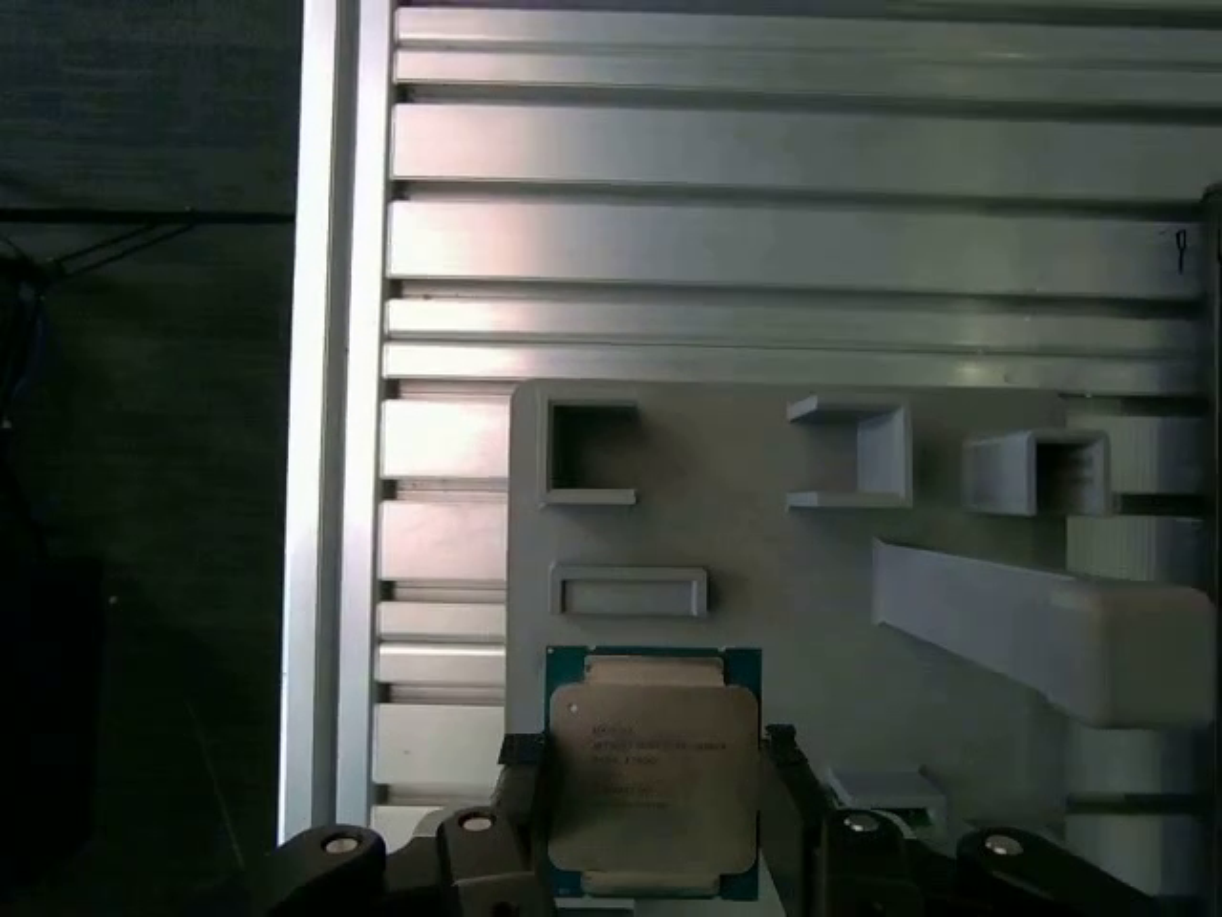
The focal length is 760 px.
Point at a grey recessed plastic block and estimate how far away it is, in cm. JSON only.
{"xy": [583, 591], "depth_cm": 28.4}
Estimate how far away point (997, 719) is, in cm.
29.3
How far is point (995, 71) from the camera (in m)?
0.307
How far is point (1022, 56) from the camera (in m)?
0.307
